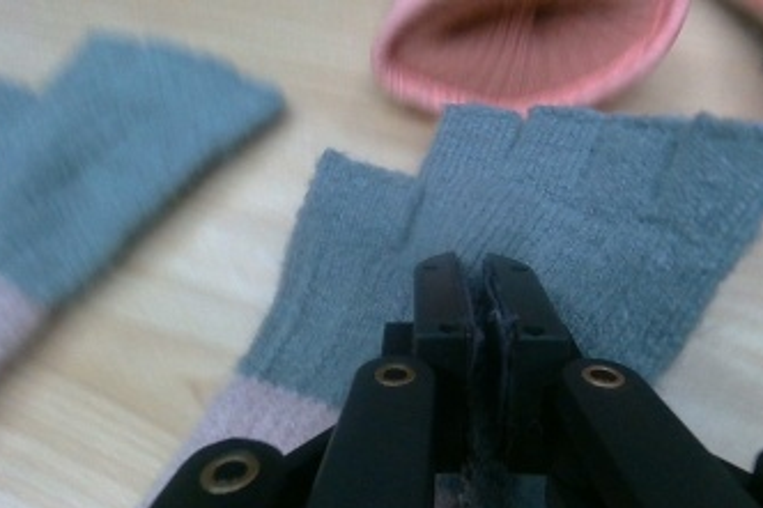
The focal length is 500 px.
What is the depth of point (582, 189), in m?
0.103
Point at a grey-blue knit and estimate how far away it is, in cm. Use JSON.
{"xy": [148, 109], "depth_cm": 17.2}
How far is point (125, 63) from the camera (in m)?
0.187
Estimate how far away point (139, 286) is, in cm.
14.8
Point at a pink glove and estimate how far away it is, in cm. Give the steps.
Position in the image: (515, 54)
Edge pixels: (373, 56), (660, 56)
Size in pixels = 660 - 373 = 287 px
Physical size: about 9.3 cm
Distance from the camera = focal length * physical size / size in pixels = 500 * 9.3 / 287 = 16.2 cm
